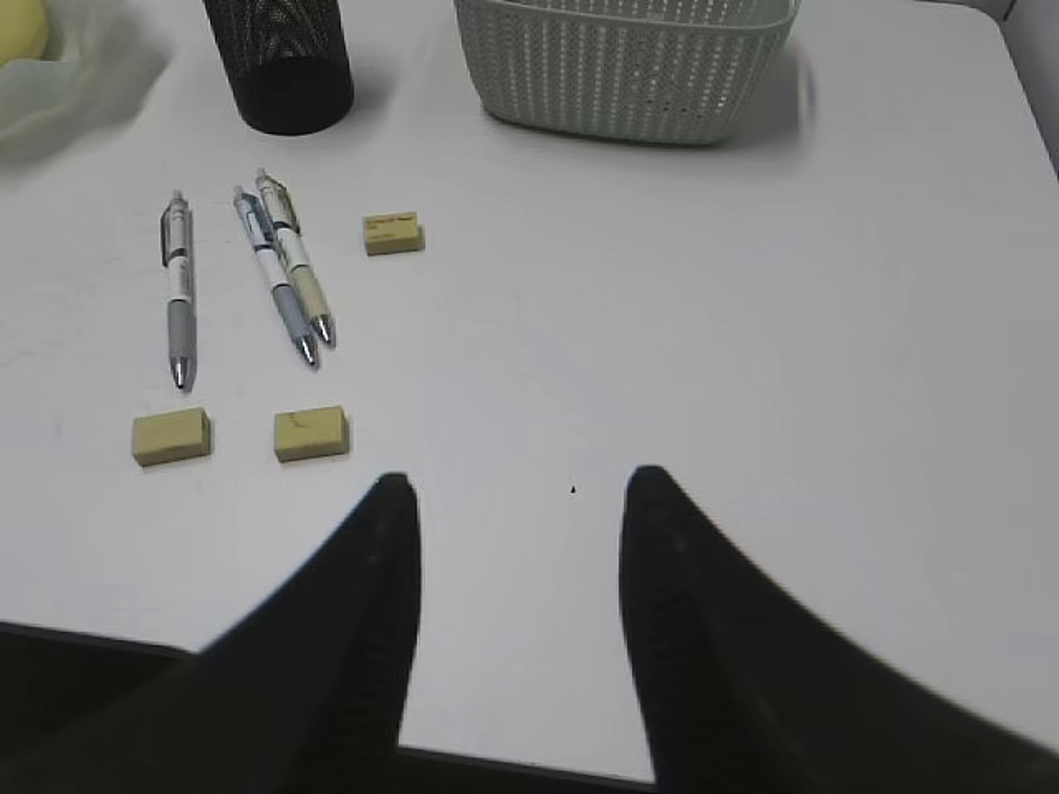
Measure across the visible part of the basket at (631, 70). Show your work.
True span ~ 17.4 cm
Opposite edges: (470, 71), (765, 71)
Apparent span = 765 - 470 = 295 px
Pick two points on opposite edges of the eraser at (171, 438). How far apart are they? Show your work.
True span ~ 2.2 cm
Opposite edges: (166, 414), (176, 461)
Apparent span = sqrt((176 - 166)**2 + (461 - 414)**2) = 48 px
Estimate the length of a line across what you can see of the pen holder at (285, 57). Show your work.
True span ~ 7.3 cm
Opposite edges: (226, 72), (347, 51)
Apparent span = sqrt((347 - 226)**2 + (72 - 51)**2) = 123 px
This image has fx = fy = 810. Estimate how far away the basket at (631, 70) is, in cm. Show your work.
Depth = focal length * true span / apparent span = 810 * 17.4 / 295 = 47.8 cm
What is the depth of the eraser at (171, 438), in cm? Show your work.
Depth = focal length * true span / apparent span = 810 * 2.2 / 48 = 37.1 cm
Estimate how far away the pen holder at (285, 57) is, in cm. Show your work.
Depth = focal length * true span / apparent span = 810 * 7.3 / 123 = 48.1 cm
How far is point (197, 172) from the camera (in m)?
0.490
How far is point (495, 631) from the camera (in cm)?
33.1
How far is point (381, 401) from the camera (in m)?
0.395
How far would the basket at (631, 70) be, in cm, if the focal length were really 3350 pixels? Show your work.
Depth = focal length * true span / apparent span = 3350 * 17.4 / 295 = 197.6 cm
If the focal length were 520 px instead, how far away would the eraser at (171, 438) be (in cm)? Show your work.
Depth = focal length * true span / apparent span = 520 * 2.2 / 48 = 23.8 cm
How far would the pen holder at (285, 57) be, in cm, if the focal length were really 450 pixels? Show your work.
Depth = focal length * true span / apparent span = 450 * 7.3 / 123 = 26.7 cm
